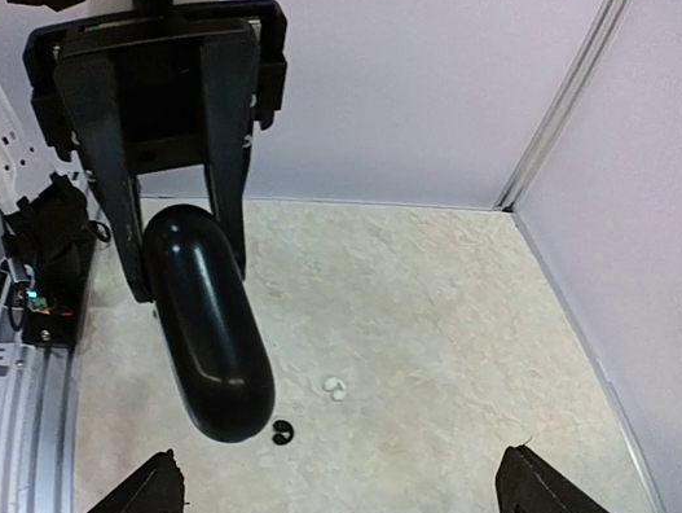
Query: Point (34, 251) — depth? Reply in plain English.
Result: The distance from the camera to point (34, 251) is 0.38 metres.
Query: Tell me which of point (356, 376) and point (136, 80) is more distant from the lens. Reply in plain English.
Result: Of point (356, 376) and point (136, 80), the more remote from the camera is point (356, 376).
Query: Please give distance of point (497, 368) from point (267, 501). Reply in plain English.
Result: distance from point (497, 368) to point (267, 501) is roughly 0.35 metres
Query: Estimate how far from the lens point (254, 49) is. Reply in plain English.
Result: The camera sees point (254, 49) at a depth of 0.13 metres.
